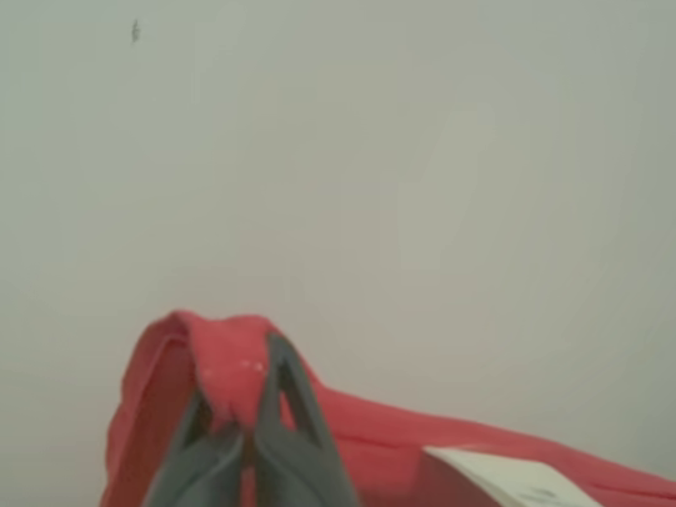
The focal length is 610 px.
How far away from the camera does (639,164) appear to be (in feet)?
1.452

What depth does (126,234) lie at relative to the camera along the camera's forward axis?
29.9 centimetres

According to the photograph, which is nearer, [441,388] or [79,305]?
[79,305]

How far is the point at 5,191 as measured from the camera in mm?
268

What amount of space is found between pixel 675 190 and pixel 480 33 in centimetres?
20.4

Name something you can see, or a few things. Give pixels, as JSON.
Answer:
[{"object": "small white tag", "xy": [551, 506]}]

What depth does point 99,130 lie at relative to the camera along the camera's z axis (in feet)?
0.922

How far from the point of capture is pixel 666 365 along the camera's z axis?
526mm

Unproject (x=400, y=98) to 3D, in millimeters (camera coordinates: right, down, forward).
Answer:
(32, -82, 348)

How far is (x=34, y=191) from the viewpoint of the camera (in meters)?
0.274

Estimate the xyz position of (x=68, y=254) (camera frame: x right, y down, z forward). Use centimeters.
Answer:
(-13.4, -0.1, 28.9)

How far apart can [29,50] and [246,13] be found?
0.101m

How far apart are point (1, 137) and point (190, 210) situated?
0.312ft

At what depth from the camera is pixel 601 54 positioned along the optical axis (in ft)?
1.318

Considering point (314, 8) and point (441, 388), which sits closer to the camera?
point (314, 8)

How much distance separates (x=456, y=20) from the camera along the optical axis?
1.150ft

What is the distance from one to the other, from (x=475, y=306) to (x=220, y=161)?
0.200 metres

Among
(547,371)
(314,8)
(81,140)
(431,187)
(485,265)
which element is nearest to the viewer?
(81,140)
